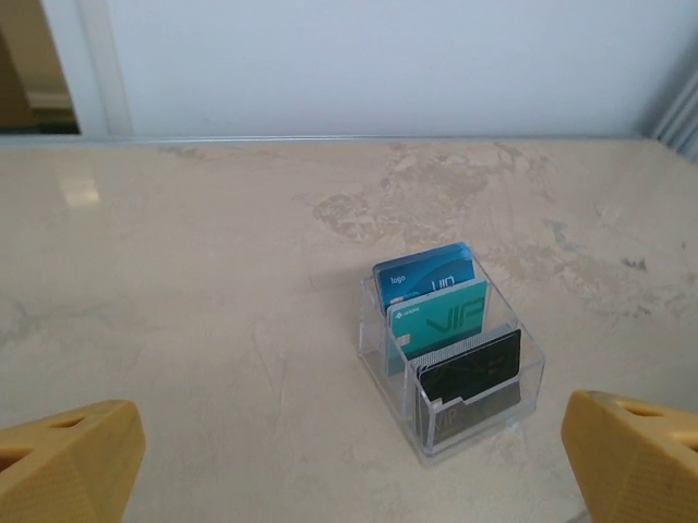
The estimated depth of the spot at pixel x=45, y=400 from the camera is 27 centimetres.
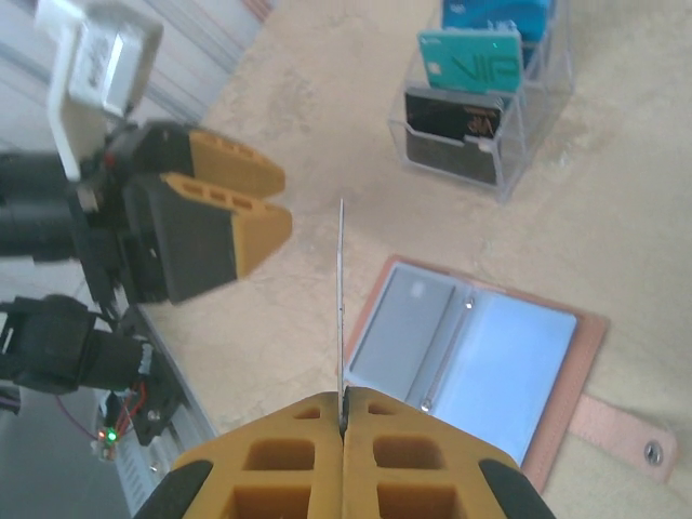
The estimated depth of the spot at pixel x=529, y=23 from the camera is 27 centimetres.
